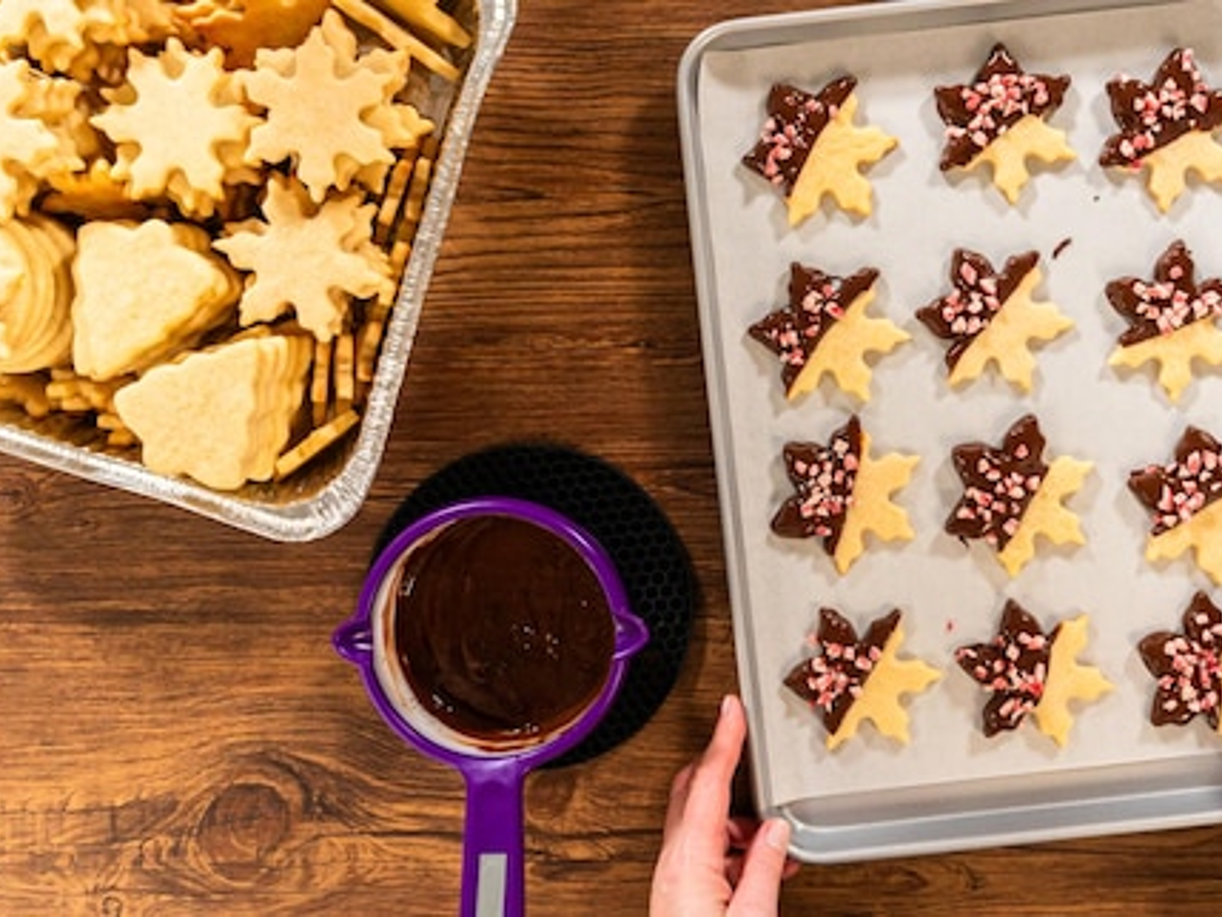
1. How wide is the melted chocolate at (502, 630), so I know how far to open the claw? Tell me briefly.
Somewhere near 11.6 centimeters.
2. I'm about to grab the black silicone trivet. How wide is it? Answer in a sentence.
That'd be about 15.3 centimeters.
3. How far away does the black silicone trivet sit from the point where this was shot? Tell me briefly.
Maybe 100.3 centimeters.
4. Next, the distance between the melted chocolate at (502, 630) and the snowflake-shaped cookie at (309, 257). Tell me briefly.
21.7 centimeters or so.
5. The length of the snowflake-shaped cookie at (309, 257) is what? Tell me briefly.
8.2 centimeters.
